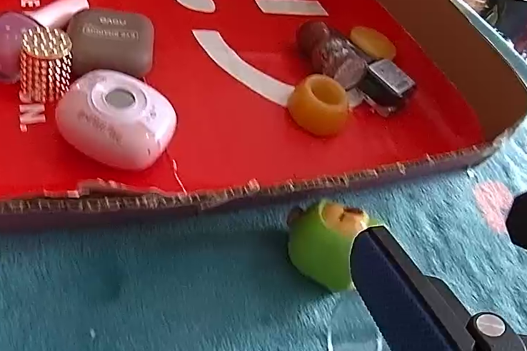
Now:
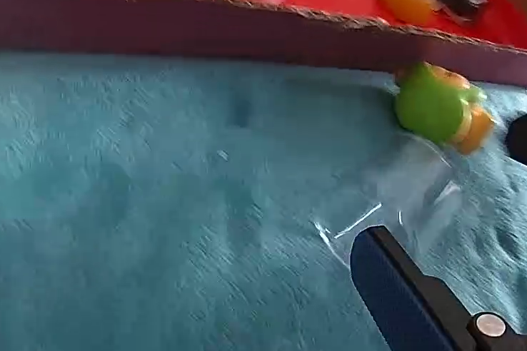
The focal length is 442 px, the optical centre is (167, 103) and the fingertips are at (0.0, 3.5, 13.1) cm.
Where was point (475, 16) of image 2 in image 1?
[402, 103]
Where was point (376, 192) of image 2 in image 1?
out of view
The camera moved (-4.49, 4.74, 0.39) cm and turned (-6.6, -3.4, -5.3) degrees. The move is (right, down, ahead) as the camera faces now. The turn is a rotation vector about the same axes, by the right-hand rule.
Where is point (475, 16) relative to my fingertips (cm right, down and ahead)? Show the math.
In image 1: (402, 103)
Lens distortion: too large to triangulate
Depth: about 25.3 cm
Right of the camera: about 21.9 cm
Down from the camera: about -6.2 cm
Offset = (right, down, depth) - fingertips = (21.9, -6.2, 25.3) - (0.0, 3.5, 13.1) = (21.9, -9.7, 12.2) cm
Between the fingers? no
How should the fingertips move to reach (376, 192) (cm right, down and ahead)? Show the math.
In image 1: out of view, so can't triangulate
Depth: about 15.6 cm
Right of the camera: about 8.2 cm
Down from the camera: about 3.5 cm
Offset = (right, down, depth) - fingertips = (8.2, 3.5, 15.6) - (0.0, 3.5, 13.1) = (8.2, 0.0, 2.5) cm
Between the fingers? no
